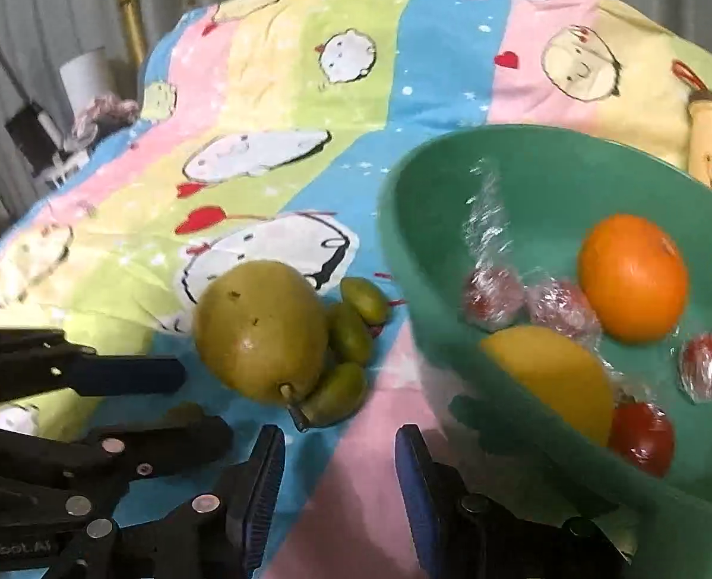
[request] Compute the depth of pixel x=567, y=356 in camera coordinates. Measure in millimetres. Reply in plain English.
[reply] Somewhere near 98 mm.
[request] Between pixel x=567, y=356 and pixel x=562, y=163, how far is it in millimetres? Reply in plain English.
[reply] 136 mm
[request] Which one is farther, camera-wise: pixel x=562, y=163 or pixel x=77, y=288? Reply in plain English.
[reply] Farther: pixel x=77, y=288
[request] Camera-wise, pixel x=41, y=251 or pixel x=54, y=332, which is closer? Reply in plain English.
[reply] Pixel x=54, y=332 is closer to the camera.
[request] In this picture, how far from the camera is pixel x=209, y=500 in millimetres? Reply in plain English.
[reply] It's 71 mm away.
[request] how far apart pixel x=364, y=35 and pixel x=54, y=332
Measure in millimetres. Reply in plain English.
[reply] approx 441 mm
